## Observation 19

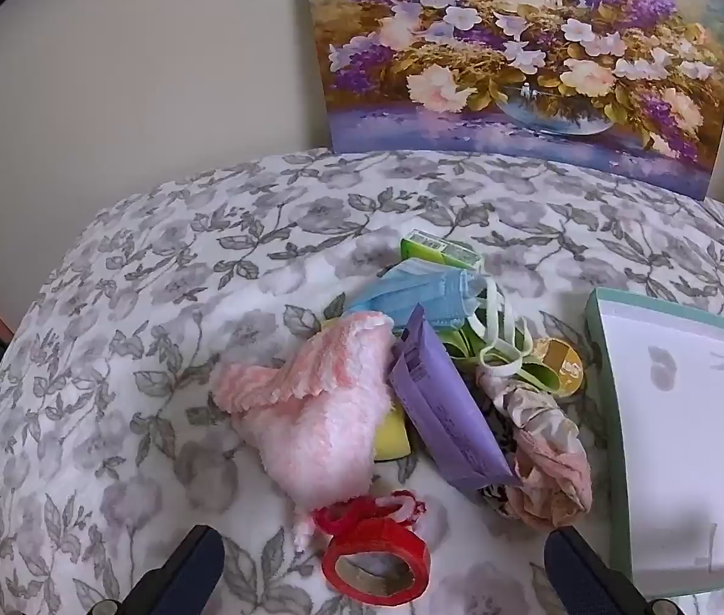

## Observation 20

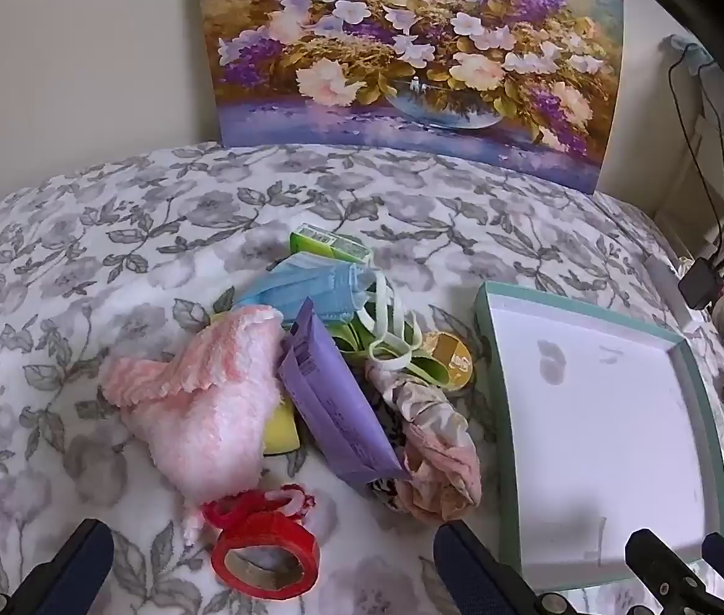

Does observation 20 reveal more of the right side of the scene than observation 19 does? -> yes
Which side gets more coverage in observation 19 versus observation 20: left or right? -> left
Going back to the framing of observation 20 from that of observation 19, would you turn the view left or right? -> right
